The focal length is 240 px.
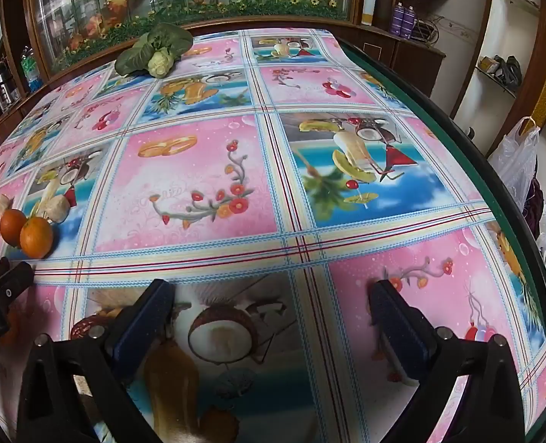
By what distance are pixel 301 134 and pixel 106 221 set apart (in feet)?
0.545

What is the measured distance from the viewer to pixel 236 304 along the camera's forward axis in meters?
0.109

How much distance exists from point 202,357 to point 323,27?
1.343 m

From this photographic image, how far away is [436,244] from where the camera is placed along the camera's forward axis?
12.8 centimetres

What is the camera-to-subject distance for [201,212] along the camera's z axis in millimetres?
139

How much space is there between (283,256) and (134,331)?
82 mm

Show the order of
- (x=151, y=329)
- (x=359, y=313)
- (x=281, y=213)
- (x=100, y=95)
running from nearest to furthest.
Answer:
(x=151, y=329)
(x=359, y=313)
(x=281, y=213)
(x=100, y=95)

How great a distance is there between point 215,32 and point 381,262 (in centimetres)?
121.7

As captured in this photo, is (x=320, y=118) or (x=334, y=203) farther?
(x=320, y=118)

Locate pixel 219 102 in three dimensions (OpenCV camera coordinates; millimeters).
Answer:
(-57, -125, 220)

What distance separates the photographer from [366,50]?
96.3cm

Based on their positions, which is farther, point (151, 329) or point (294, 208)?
point (294, 208)

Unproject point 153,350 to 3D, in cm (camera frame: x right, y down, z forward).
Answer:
(-5.8, 6.4, 9.2)

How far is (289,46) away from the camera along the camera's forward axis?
0.343 m

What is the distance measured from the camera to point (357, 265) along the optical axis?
121 millimetres

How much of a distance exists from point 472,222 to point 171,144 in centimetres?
25.8

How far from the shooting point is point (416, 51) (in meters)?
0.865

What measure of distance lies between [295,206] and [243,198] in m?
0.033

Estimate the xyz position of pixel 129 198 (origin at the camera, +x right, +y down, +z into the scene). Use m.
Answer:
(-0.103, -0.016, 0.145)

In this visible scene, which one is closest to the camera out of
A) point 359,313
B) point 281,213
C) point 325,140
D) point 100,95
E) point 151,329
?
point 151,329

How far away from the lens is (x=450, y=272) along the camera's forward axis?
116 mm

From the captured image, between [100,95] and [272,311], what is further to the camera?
[100,95]

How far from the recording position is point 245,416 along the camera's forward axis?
77mm
